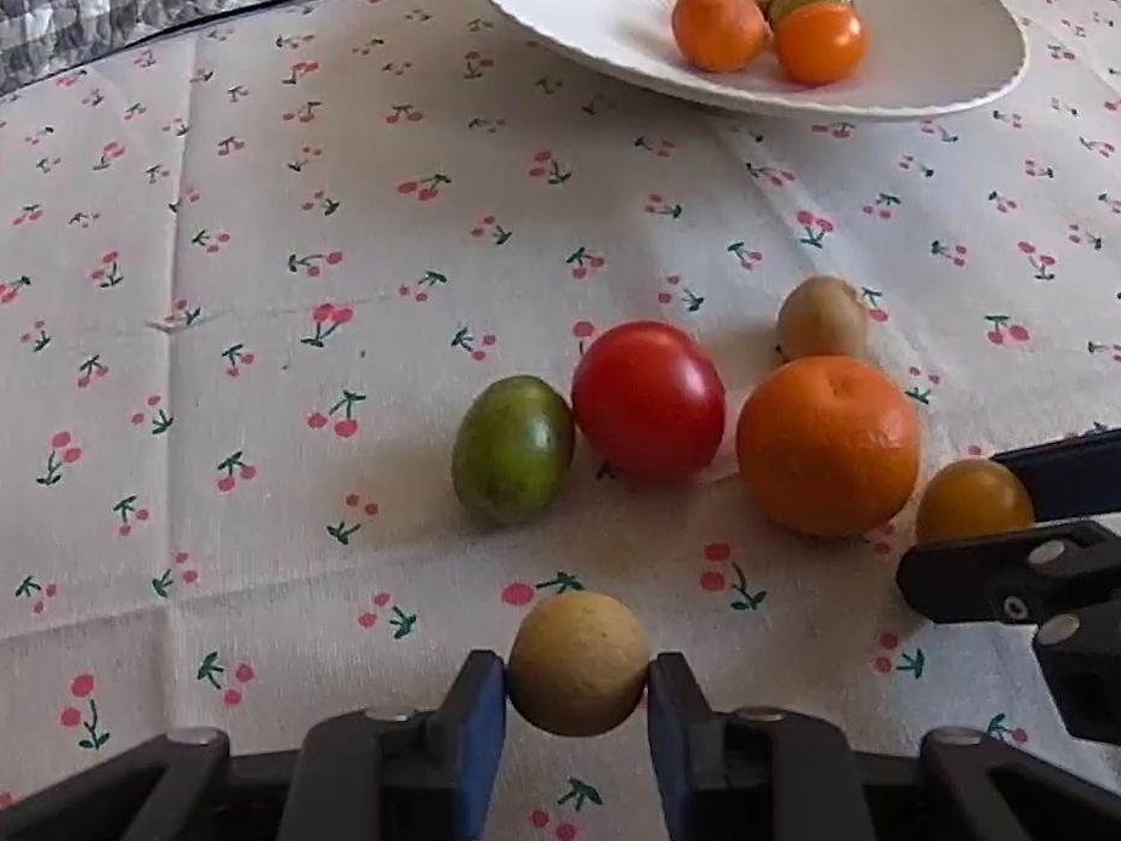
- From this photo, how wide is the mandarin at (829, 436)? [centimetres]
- Probably around 4 centimetres.
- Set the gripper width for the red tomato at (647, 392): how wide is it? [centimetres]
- Roughly 4 centimetres.
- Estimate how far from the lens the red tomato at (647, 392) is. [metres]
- Roughly 0.21 metres.
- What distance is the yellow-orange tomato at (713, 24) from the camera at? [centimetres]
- Depth: 31 centimetres.
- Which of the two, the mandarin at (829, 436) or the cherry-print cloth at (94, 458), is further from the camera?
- the cherry-print cloth
